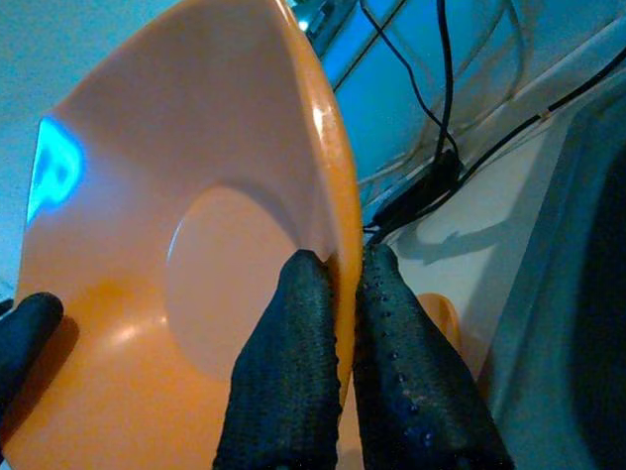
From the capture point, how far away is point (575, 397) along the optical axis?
0.154m

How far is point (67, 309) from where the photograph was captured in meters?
0.205

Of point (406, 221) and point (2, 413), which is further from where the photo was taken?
point (406, 221)

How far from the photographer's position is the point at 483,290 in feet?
0.832

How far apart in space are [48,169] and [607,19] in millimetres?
462

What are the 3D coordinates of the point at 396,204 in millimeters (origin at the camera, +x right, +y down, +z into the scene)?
(114, -41, 539)

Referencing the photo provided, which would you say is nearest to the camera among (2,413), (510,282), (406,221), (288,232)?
(288,232)

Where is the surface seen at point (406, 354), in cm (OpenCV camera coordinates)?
(1.5, 1.9, 6.2)

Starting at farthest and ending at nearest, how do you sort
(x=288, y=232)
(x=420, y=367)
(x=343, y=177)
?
(x=288, y=232)
(x=343, y=177)
(x=420, y=367)

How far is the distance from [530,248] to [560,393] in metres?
0.112

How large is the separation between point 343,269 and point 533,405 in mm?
127

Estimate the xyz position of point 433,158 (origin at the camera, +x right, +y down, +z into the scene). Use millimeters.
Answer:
(163, -104, 533)

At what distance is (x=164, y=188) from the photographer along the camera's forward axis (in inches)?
7.73

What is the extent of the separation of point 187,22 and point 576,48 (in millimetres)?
403

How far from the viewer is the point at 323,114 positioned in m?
0.084

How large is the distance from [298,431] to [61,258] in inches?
7.92

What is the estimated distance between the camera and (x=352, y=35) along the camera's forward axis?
1.551 feet

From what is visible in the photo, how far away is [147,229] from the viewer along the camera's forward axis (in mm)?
206

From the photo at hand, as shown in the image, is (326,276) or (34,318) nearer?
(326,276)

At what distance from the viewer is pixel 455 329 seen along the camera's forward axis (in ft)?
0.726

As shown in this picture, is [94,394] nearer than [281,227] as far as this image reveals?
No

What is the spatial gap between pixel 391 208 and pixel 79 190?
16.24 inches

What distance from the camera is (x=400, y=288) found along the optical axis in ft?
0.246
